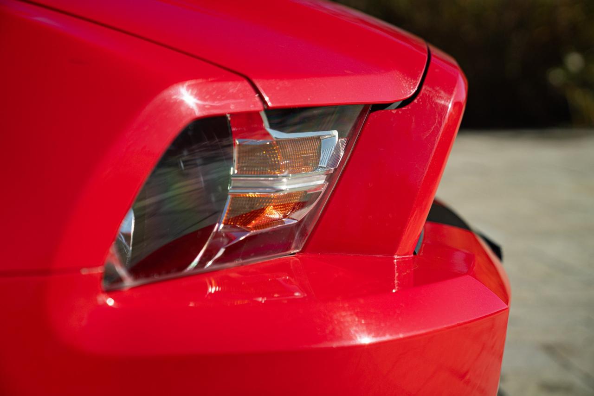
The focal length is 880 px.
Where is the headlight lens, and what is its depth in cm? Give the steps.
Pixel: (234, 192)
Endpoints: (106, 269), (367, 110)
Size in the image = √((367 - 106)² + (269 - 110)²) = 306 px
True size ≈ 36.0 cm
Depth = focal length · true size / size in the image = 880 · 36.0 / 306 = 103.5 cm
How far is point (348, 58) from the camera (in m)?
1.087
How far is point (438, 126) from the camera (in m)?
1.112
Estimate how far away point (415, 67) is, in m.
1.133
